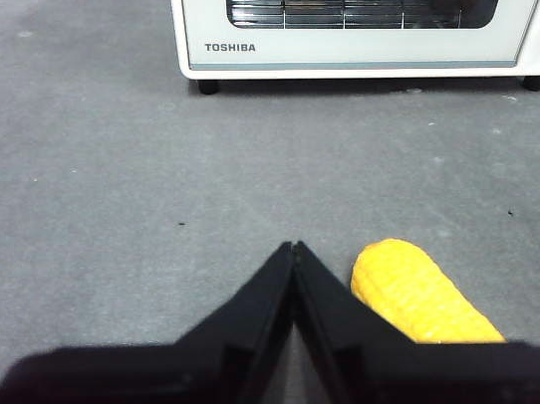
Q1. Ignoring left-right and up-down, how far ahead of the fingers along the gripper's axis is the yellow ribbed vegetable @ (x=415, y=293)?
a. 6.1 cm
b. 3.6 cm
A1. a

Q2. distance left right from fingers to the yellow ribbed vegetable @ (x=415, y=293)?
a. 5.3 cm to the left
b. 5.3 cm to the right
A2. b

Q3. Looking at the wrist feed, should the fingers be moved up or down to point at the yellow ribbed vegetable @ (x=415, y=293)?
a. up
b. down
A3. b

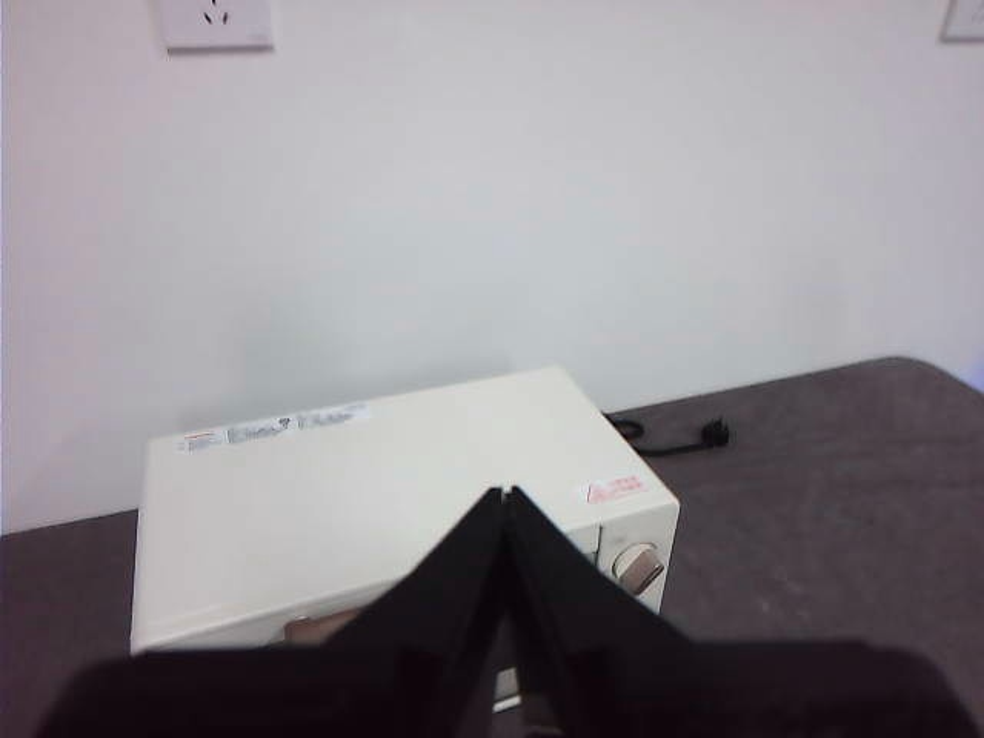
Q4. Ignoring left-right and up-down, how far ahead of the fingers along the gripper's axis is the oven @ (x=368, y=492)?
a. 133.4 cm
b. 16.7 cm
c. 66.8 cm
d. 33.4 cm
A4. d

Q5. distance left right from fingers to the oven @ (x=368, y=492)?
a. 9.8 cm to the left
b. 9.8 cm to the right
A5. a

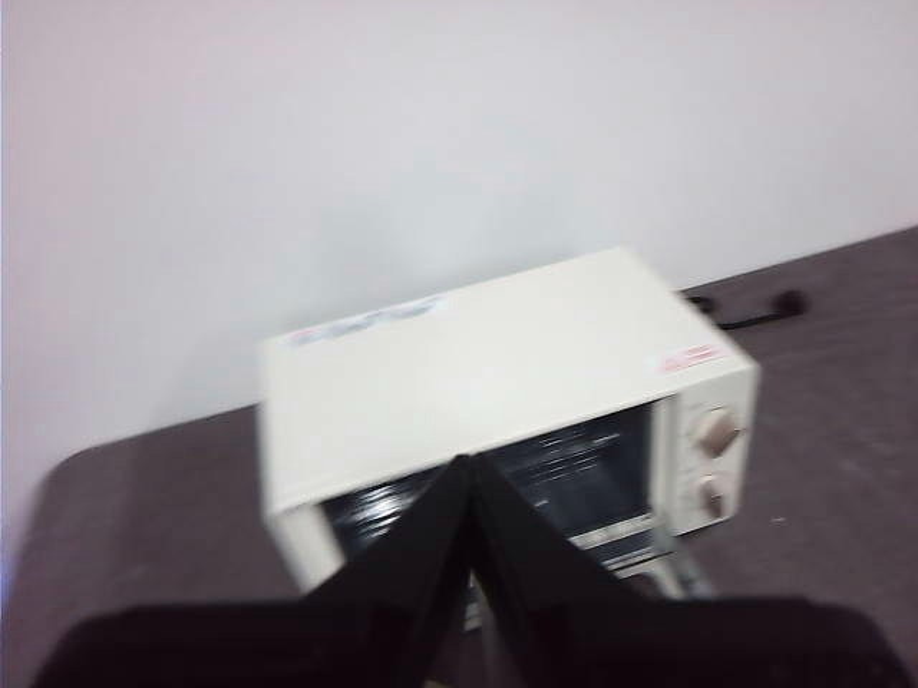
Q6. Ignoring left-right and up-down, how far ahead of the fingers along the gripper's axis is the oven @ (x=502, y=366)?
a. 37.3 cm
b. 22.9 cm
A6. a

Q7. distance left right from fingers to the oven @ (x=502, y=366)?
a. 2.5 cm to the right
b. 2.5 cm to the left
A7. a

